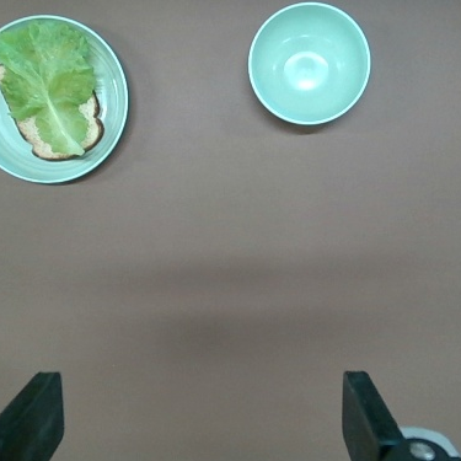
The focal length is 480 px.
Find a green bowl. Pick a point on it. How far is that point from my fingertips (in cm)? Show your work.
Where the fingertips would meet: pixel (203, 382), depth ~ 16.4 cm
Green bowl: pixel (310, 60), depth ~ 56.9 cm
Forward = object depth - fingertip depth = 56.9 - 16.4 = 40.5 cm
Right of the fingertips ~ 10.2 cm
Down from the fingertips ~ -23.1 cm
Straight-line distance = sqrt(forward**2 + right**2 + down**2) = sqrt(40.5**2 + 10.2**2 + (-23.1)**2) = 47.7 cm
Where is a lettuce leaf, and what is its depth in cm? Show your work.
Location: (48, 80)
Opposite edges: (33, 21), (65, 152)
Apparent size = sqrt((65 - 33)**2 + (152 - 21)**2) = 135 px
True size ~ 16.0 cm
Depth = focal length * true size / apparent size = 480 * 16.0 / 135 = 56.9 cm
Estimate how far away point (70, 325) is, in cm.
61.0
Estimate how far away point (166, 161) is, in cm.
59.2
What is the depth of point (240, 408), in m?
0.61
